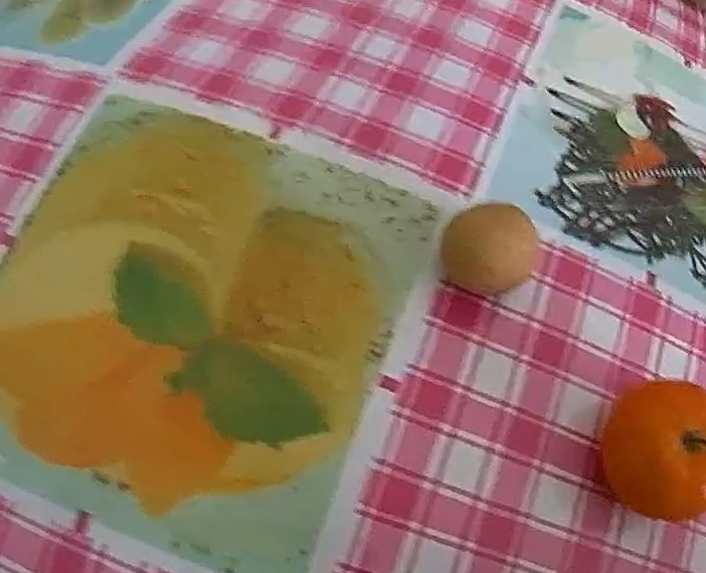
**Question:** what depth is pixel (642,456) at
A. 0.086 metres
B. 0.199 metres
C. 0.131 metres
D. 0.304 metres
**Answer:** C

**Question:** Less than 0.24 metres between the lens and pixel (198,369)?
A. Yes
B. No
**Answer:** A

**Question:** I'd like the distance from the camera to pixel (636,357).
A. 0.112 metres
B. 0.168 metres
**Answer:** B

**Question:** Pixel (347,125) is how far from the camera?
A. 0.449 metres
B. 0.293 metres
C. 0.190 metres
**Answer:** C

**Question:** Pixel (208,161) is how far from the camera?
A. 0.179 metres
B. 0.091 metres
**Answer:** A

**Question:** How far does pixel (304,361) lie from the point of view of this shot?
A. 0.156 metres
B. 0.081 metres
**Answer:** A

